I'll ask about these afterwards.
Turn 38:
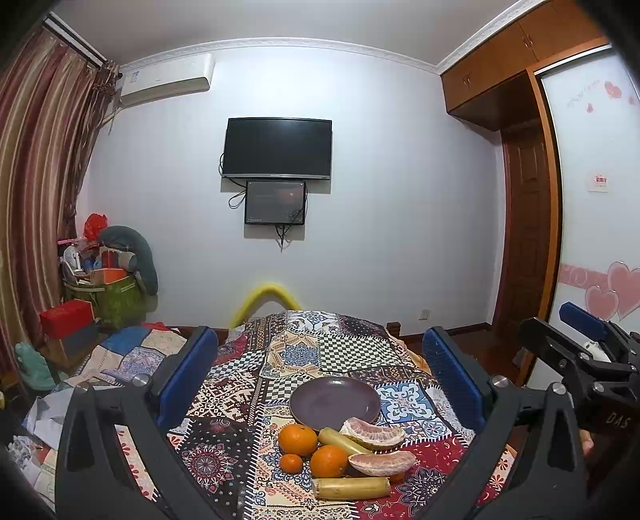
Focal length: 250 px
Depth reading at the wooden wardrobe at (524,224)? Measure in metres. 1.590 m
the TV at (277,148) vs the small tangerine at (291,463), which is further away the TV
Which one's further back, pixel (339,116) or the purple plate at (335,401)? pixel (339,116)
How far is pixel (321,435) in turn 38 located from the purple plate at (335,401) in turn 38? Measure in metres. 0.137 m
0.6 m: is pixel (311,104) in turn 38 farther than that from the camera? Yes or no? yes
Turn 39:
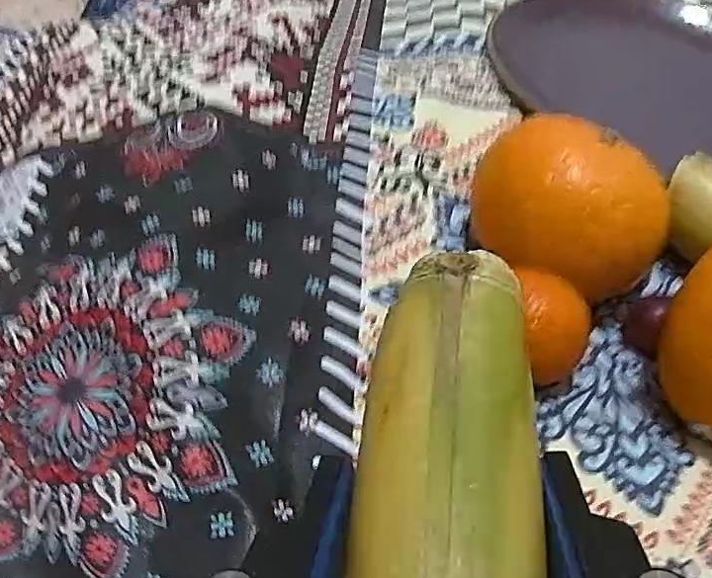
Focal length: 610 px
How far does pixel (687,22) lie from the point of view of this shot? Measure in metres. 0.310 m
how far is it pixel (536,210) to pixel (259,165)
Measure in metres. 0.104 m
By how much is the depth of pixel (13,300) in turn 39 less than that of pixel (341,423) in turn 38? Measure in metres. 0.218 m
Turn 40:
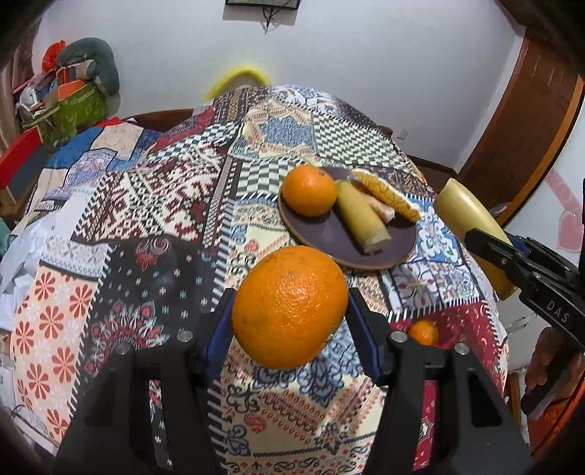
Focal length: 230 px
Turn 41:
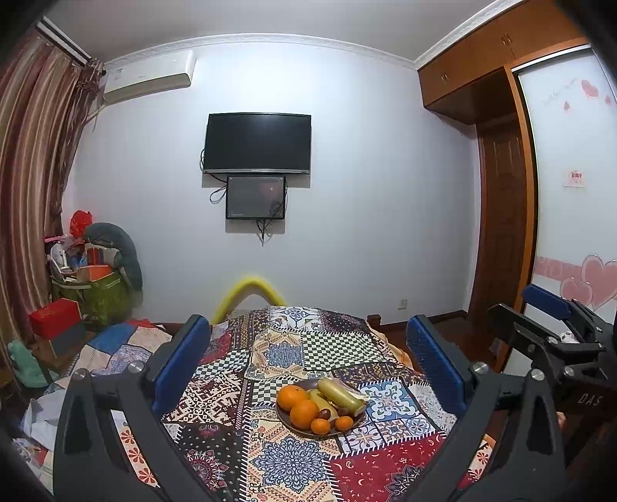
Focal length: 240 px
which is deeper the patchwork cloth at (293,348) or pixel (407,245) pixel (407,245)
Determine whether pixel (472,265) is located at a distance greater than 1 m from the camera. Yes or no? yes
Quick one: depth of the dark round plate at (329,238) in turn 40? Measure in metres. 0.258 m
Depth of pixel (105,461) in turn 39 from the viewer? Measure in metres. 0.146 m
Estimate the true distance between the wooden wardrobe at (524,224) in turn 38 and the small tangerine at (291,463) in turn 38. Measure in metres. 2.332 m
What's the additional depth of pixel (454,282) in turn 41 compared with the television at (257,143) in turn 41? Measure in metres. 0.577 m
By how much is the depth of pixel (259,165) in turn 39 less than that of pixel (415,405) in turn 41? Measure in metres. 0.210 m
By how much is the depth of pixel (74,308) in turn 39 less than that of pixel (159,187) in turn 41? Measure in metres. 1.242 m
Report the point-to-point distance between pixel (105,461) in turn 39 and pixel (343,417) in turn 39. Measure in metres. 0.065 m
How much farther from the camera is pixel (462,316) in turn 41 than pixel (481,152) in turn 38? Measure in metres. 0.301 m
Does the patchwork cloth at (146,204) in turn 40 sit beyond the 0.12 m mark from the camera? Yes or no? yes
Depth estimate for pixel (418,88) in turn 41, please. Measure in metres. 1.652 m
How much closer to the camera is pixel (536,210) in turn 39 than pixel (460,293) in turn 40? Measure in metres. 0.074 m
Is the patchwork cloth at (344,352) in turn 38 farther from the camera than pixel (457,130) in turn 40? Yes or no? no
